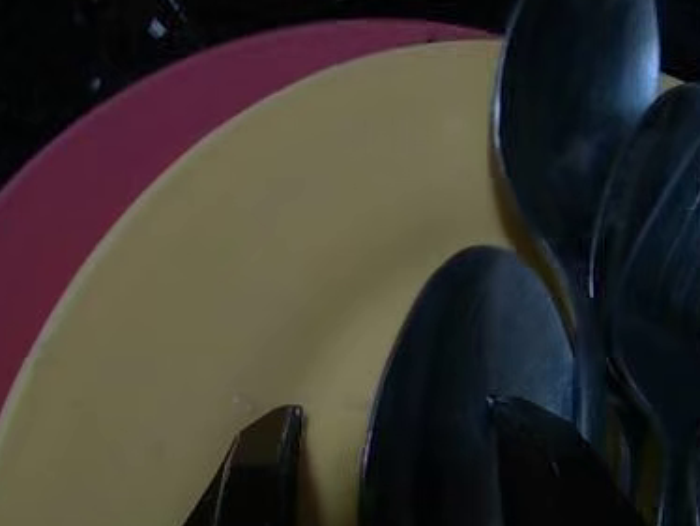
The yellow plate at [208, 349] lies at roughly 11 cm from the camera.
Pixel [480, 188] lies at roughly 13 cm from the camera.
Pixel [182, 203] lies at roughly 11 cm from the camera.
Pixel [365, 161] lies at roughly 13 cm from the camera.
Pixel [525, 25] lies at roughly 13 cm from the camera.
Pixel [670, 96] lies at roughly 14 cm from the camera.
